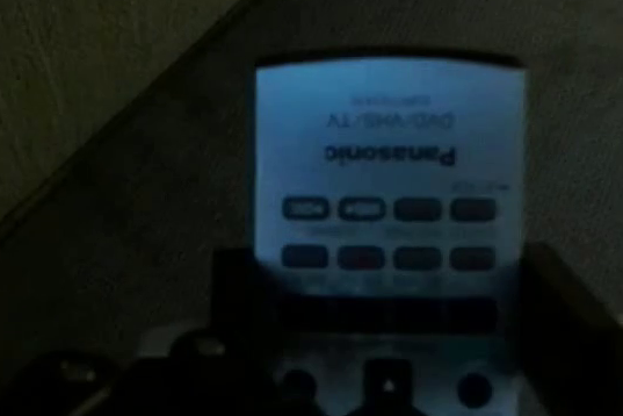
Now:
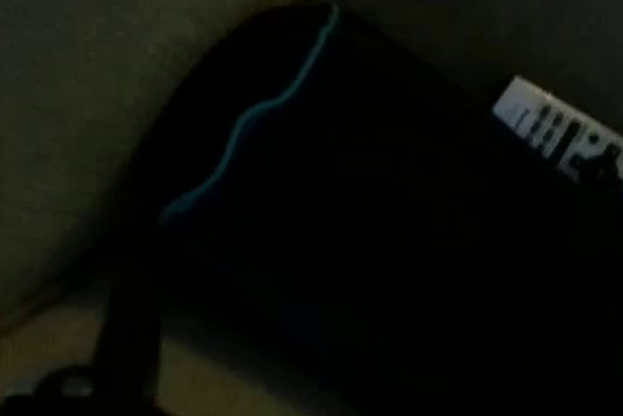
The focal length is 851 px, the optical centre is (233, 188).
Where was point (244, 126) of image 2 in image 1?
out of view
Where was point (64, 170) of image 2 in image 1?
out of view
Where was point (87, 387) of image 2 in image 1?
on the gripper
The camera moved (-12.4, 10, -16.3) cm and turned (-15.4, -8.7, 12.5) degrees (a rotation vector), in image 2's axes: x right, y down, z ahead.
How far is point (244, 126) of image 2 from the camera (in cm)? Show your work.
Match in image 1: out of view, so can't triangulate
Estimated depth ≈ 37.4 cm
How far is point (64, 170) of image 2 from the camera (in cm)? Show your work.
Match in image 1: out of view, so can't triangulate
Estimated depth ≈ 36.4 cm
